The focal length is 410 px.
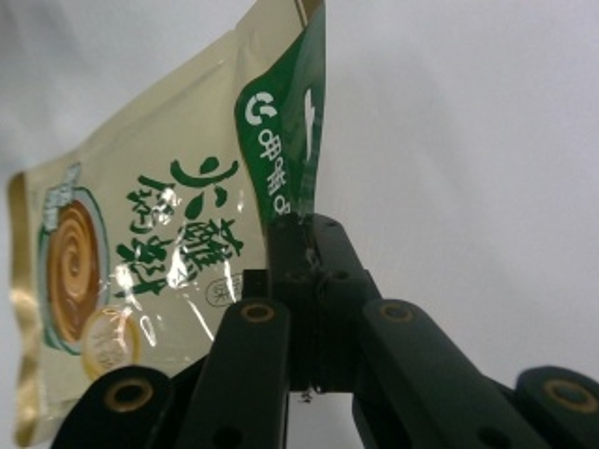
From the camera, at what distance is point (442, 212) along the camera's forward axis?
0.17 m

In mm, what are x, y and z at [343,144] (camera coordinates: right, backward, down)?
(19, -179, -35)

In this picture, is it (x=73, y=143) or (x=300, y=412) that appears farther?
(x=73, y=143)

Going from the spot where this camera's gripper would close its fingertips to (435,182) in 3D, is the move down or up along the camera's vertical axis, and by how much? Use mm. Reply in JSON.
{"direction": "up", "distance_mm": 24}

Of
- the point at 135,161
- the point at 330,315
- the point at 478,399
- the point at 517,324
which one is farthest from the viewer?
the point at 135,161

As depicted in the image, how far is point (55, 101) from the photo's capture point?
7.94 inches

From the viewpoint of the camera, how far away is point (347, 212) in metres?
0.17

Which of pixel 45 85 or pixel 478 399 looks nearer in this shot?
pixel 478 399

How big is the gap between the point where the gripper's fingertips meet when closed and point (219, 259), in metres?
0.06

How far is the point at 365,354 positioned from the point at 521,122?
5.64 inches

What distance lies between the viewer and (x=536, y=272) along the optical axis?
0.524 feet

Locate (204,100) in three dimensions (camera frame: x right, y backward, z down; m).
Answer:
(-0.043, -0.183, -0.057)

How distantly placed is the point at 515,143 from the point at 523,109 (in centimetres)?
1.5

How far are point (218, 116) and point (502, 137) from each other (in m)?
0.12

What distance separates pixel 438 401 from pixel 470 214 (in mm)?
126

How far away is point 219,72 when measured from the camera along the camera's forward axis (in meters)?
0.19

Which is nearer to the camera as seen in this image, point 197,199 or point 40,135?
point 197,199

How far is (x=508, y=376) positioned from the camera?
0.15m

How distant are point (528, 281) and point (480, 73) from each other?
0.292 ft

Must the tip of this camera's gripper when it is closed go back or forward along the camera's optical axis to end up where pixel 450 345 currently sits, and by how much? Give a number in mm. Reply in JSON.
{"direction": "back", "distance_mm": 45}

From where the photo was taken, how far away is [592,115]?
0.561 ft

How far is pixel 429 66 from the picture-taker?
7.21 inches

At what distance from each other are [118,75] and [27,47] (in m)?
0.06

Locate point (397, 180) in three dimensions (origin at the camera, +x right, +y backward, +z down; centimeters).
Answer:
(4.0, -17.3, -1.8)

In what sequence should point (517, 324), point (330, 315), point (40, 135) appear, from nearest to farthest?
point (330, 315), point (517, 324), point (40, 135)

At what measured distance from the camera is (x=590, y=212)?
163 mm

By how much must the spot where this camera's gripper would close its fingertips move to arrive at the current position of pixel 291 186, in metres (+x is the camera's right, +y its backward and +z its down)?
(-0.003, -0.033, -0.020)
